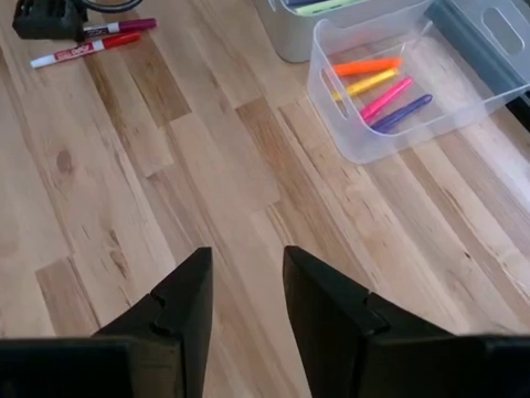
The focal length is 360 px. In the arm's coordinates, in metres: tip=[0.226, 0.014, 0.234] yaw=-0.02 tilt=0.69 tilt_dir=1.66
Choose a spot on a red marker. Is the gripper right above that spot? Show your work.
Red marker: pixel (118, 40)
Where the gripper would land: (252, 302)
Offset right in the image ≈ -0.156 m
Offset up in the image ≈ 0.309 m
Image right, in the arm's axes = (cos(yaw), sin(yaw)) = (cos(-0.02), sin(-0.02)) = (1.000, -0.020)
Image up, in the arm's axes = (-sin(yaw), cos(yaw)) = (0.020, 1.000)
Move = offset right × image right + offset up × image up = -0.156 × (1.000, -0.020) + 0.309 × (0.020, 1.000) = (-0.150, 0.312) m
New position = tip + move = (0.226, 0.014) + (-0.150, 0.312) = (0.076, 0.326) m
Distance to move = √((-0.150)² + 0.312²) = 0.346 m
Lined up (within 0.02 m)? 0.346 ≥ 0.02, so no
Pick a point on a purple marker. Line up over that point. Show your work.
Purple marker: pixel (391, 121)
Where the gripper would land: (252, 302)
Offset right in the image ≈ 0.156 m
Offset up in the image ≈ 0.190 m
Image right, in the arm's axes = (cos(yaw), sin(yaw)) = (cos(-0.02), sin(-0.02)) = (1.000, -0.020)
Image up, in the arm's axes = (-sin(yaw), cos(yaw)) = (0.020, 1.000)
Move = offset right × image right + offset up × image up = 0.156 × (1.000, -0.020) + 0.190 × (0.020, 1.000) = (0.160, 0.187) m
New position = tip + move = (0.226, 0.014) + (0.160, 0.187) = (0.386, 0.201) m
Distance to move = √(0.160² + 0.187²) = 0.246 m
Lined up before moving (within 0.02 m)? 0.246 ≥ 0.02, so no
